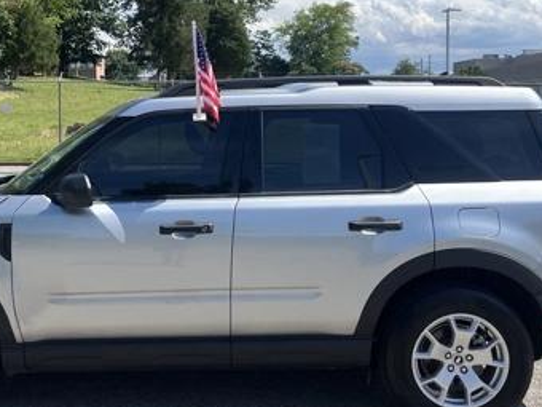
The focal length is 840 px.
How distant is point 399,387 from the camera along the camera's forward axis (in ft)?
14.9

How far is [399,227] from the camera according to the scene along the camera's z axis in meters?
4.42

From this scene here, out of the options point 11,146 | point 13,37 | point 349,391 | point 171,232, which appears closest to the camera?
point 171,232

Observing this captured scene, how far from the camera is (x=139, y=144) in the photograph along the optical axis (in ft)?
14.6

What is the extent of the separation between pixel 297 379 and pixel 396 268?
49.8 inches

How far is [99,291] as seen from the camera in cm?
423

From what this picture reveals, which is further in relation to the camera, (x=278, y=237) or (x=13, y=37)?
(x=13, y=37)

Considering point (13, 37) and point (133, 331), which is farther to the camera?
point (13, 37)

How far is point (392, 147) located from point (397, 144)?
3cm

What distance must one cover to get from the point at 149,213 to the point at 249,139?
2.25 ft

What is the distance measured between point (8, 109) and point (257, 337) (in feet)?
72.6

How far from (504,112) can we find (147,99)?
1965 millimetres

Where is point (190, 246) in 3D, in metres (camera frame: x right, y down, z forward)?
(-0.41, 0.22, 4.27)

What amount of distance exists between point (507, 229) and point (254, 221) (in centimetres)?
132

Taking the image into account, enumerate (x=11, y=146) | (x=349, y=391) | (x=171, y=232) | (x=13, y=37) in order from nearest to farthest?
1. (x=171, y=232)
2. (x=349, y=391)
3. (x=11, y=146)
4. (x=13, y=37)

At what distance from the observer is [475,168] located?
4657 mm

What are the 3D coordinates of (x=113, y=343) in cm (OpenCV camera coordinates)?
(-81, 72, 430)

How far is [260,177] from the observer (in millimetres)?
4467

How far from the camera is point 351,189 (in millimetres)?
4527

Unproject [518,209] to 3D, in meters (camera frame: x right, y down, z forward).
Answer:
(1.28, 0.03, 4.54)

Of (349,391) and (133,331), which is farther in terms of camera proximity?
(349,391)

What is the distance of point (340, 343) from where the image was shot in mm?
4484

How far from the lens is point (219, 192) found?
4416 mm
